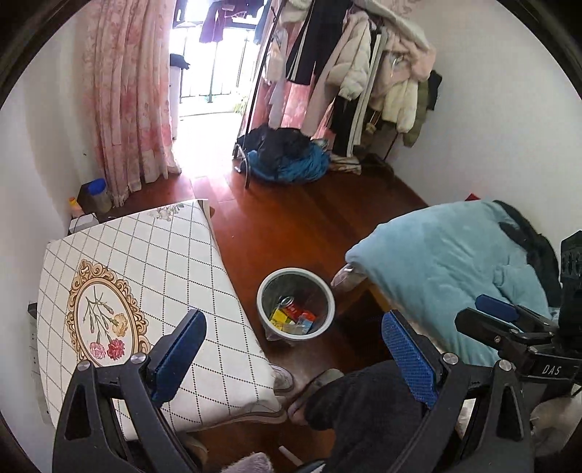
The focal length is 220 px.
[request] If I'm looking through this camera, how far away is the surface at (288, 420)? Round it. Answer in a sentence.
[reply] The camera depth at the surface at (288, 420) is 63 centimeters.
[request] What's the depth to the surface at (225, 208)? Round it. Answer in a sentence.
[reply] From where the picture was taken, the surface at (225, 208) is about 125 centimeters away.
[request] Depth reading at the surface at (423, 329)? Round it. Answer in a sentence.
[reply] In this image, the depth of the surface at (423, 329) is roughly 47 centimeters.
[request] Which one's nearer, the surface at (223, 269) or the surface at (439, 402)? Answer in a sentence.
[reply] Checking the surface at (223, 269) against the surface at (439, 402), the one with less depth is the surface at (439, 402).
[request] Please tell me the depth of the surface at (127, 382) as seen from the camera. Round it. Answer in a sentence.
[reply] The distance from the camera to the surface at (127, 382) is 5 centimeters.
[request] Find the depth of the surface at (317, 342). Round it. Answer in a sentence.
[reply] From the viewpoint of this photo, the surface at (317, 342) is 87 centimeters away.
